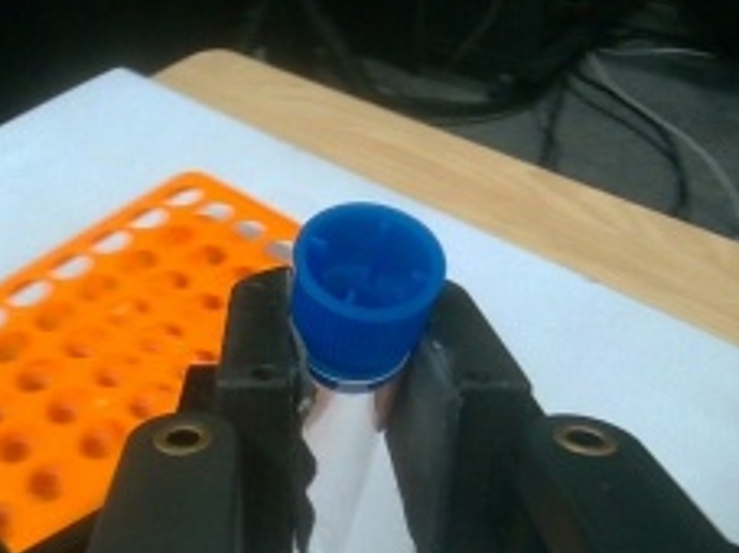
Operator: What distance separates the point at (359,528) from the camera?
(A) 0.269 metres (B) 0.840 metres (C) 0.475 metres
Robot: A
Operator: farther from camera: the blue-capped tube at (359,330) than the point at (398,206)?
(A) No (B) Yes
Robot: A
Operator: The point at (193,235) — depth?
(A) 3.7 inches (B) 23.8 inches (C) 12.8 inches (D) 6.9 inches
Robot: C
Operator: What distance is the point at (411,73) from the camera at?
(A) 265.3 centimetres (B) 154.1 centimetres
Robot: B
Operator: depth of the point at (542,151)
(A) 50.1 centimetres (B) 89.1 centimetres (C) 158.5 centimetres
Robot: C
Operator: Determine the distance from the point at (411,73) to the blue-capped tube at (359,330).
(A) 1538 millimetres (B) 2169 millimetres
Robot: A
